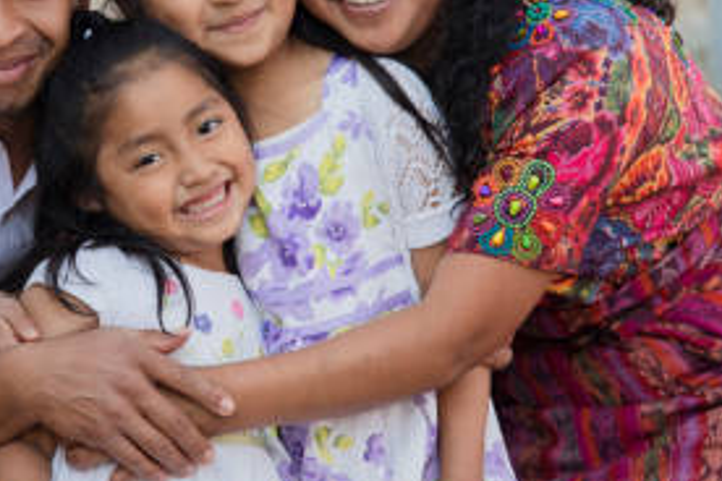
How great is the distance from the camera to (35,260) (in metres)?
2.21

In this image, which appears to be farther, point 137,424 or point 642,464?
point 642,464

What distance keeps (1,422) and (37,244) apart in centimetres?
32

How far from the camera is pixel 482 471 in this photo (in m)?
2.20

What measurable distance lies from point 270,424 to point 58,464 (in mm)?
311

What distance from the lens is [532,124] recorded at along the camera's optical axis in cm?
214

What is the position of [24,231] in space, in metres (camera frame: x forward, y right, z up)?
(2.40, -0.55, 0.01)

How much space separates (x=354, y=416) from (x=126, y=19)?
732 millimetres

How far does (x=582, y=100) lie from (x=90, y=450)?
2.80 ft

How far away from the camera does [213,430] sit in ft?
6.72

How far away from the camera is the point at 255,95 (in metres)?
2.31

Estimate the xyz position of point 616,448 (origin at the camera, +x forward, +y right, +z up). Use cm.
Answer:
(242, 40, -33)

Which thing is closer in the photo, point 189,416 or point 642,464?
point 189,416

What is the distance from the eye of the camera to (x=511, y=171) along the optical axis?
2.13m

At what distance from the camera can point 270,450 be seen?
2.19 meters

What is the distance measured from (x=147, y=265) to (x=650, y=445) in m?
0.85

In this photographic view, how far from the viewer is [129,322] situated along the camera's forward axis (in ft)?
6.97

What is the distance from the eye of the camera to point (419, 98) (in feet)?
7.42

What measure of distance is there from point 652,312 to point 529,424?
278 mm

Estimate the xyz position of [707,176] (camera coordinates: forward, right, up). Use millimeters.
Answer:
(2351, 532, 100)
